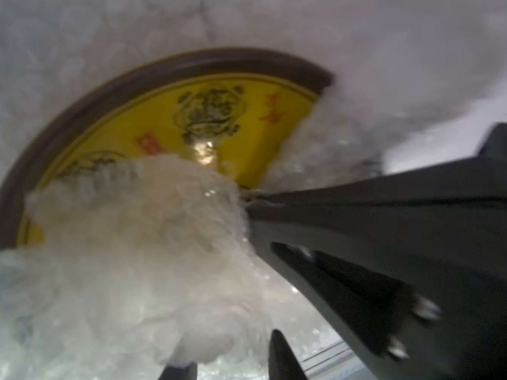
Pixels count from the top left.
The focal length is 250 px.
What three-part shift, in the hand's frame, reaches the yellow dinner plate at (224,134) (mm)? Answer: Left 5 mm / up 67 mm / forward 30 mm
